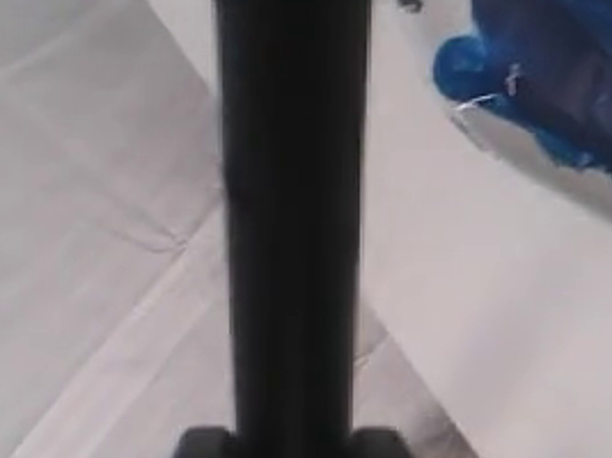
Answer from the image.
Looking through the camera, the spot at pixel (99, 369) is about 0.71m away.
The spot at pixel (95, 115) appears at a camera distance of 0.61m.
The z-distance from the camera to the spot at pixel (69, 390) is 0.70m.
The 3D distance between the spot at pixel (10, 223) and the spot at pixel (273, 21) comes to 0.55m.
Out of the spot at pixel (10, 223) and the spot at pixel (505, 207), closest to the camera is the spot at pixel (505, 207).
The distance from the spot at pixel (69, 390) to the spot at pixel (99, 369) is 0.02m.
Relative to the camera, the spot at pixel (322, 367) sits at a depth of 0.10m.
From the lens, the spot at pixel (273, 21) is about 0.08m away.
